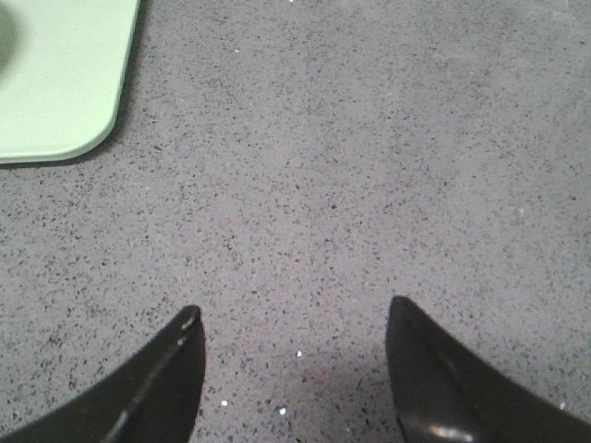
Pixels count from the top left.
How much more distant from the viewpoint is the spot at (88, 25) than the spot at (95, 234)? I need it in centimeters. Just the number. 11.1
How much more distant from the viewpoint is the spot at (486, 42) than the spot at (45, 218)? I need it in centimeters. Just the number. 9.5
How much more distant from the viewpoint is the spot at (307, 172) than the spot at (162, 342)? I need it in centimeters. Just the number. 20.5
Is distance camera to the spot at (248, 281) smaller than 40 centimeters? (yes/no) Yes
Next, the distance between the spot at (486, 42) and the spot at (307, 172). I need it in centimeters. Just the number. 19.9
